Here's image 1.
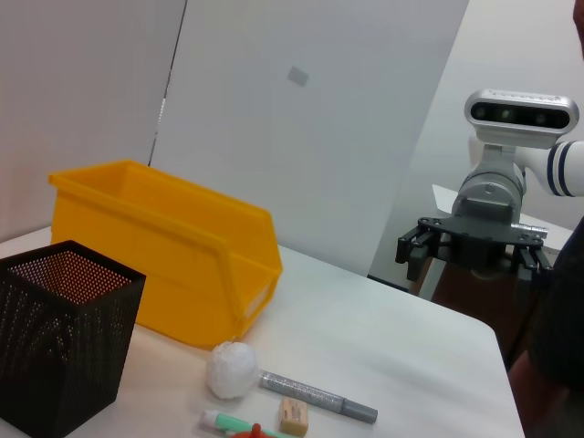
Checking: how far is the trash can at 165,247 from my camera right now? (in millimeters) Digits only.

510

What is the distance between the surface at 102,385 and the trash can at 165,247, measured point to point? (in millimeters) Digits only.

142

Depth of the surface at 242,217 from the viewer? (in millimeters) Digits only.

624

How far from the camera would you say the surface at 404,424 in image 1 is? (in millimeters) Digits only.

528

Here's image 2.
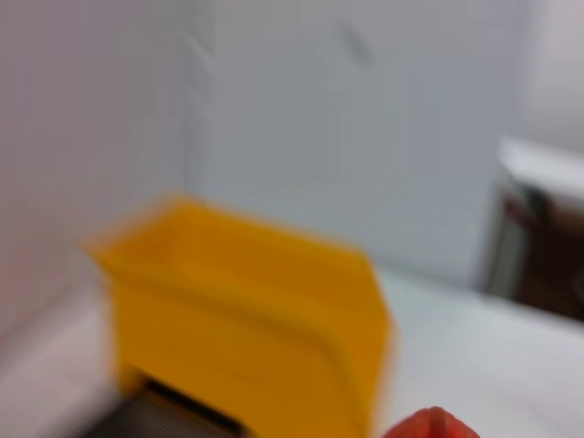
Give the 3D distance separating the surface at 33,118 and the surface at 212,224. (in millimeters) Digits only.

178

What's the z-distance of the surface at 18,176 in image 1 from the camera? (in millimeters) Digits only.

636

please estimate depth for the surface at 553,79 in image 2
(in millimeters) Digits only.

2349

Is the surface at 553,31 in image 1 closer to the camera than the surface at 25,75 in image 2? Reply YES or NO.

NO

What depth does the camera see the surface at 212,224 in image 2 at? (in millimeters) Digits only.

532

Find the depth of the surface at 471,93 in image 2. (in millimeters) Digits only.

691

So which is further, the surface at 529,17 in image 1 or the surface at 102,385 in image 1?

surface at 529,17 in image 1

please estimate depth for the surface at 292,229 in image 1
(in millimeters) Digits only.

922

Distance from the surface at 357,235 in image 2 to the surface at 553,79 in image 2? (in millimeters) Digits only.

1963

